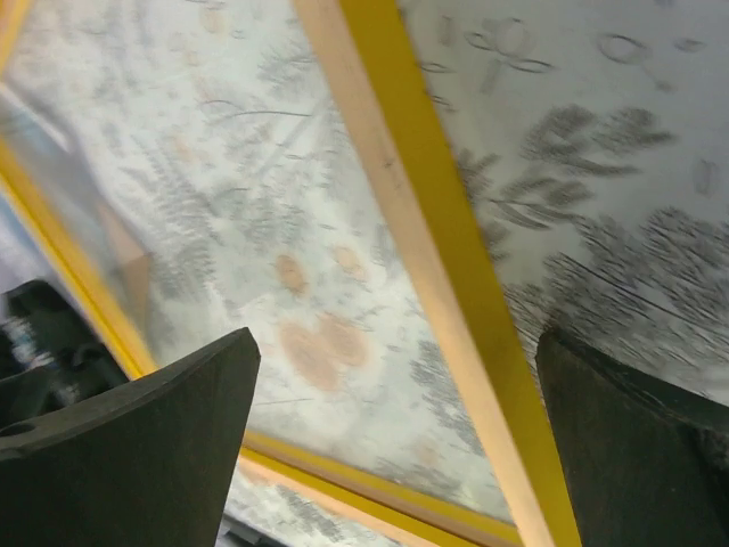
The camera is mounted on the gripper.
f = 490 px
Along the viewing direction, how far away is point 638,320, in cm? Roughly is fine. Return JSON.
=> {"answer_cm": 12}
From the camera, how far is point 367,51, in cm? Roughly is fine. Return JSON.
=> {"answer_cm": 13}
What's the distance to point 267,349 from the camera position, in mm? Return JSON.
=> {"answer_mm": 295}
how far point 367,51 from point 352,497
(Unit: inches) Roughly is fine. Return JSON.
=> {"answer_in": 11}
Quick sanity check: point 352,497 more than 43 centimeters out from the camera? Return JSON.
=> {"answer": false}
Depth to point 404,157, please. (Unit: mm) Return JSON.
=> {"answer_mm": 132}
